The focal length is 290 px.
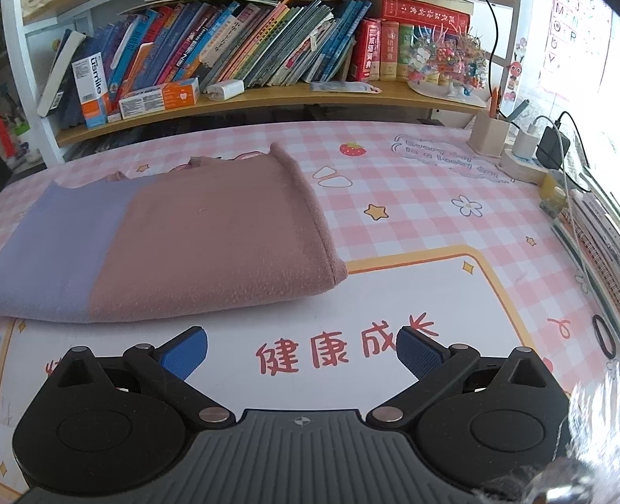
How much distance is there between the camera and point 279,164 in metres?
0.308

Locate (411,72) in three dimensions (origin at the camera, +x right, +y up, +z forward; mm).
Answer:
(200, 351, 475)

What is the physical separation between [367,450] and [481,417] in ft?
0.089

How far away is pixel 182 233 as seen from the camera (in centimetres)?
23.5

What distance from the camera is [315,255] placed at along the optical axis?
200mm

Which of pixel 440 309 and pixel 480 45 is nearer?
pixel 440 309

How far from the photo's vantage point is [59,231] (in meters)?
0.244

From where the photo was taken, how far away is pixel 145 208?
0.268 metres

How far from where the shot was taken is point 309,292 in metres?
0.198

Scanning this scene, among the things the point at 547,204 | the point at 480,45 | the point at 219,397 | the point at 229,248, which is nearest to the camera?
the point at 219,397

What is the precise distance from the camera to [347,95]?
46.4 cm

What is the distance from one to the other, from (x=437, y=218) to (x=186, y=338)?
11.21 inches

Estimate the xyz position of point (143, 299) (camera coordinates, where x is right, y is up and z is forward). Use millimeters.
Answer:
(-121, -34, 188)

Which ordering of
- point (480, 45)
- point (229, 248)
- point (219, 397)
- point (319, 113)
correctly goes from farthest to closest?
point (319, 113) > point (480, 45) > point (229, 248) > point (219, 397)

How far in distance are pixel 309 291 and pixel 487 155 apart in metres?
0.428

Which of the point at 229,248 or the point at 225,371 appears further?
the point at 229,248

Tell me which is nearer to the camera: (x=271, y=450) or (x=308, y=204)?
(x=271, y=450)

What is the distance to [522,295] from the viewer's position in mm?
234

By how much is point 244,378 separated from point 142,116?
0.475 metres

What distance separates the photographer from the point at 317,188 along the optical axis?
33.1 centimetres

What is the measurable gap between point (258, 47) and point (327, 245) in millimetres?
444

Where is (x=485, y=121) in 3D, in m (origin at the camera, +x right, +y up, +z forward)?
(0.292, 0.218, 0.393)

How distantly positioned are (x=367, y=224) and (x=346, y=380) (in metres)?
0.159
